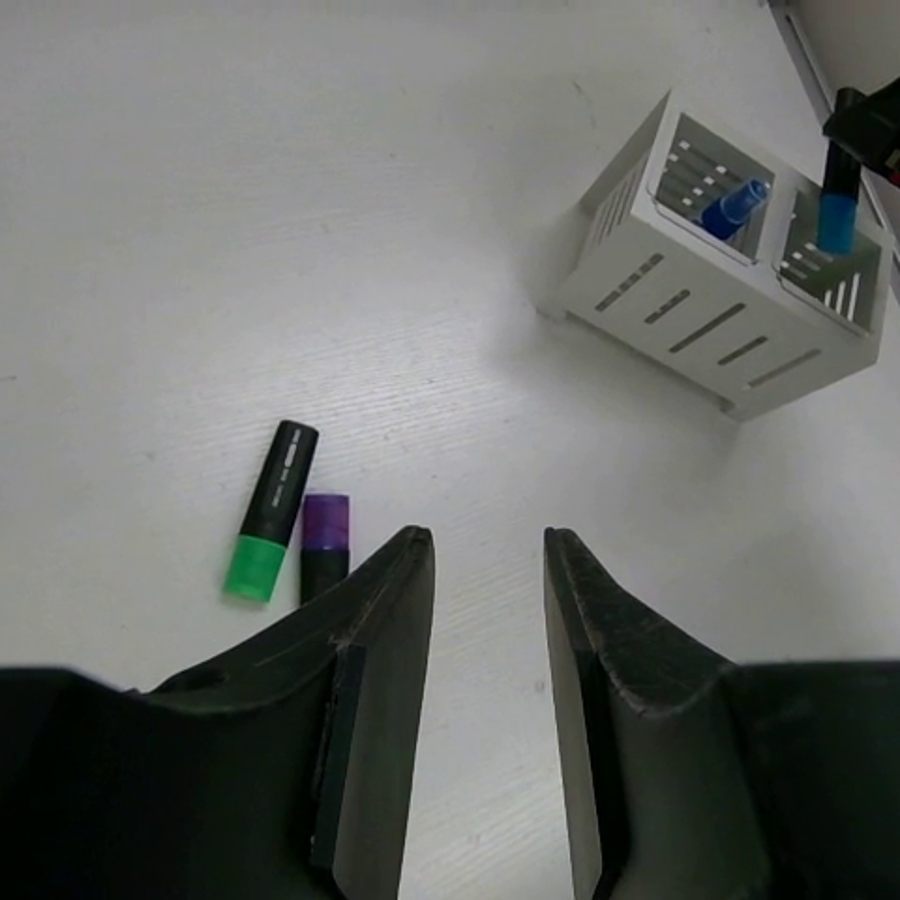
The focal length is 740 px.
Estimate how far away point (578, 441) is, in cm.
51.0
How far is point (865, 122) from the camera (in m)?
0.43
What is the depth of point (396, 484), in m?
0.45
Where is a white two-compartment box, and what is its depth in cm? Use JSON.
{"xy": [762, 317], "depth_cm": 45.1}
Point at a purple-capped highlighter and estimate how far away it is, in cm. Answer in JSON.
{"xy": [325, 510], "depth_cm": 41.6}
